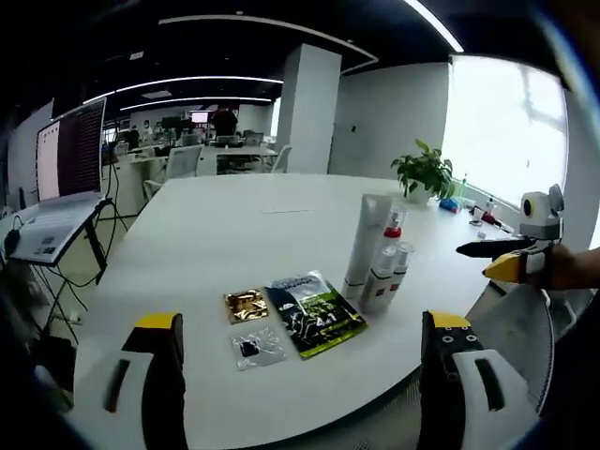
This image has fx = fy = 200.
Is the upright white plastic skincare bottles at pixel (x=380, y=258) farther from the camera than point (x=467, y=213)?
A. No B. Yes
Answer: A
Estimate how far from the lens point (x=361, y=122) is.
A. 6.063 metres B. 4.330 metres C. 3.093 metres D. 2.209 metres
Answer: C
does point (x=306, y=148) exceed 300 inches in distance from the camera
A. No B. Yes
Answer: A
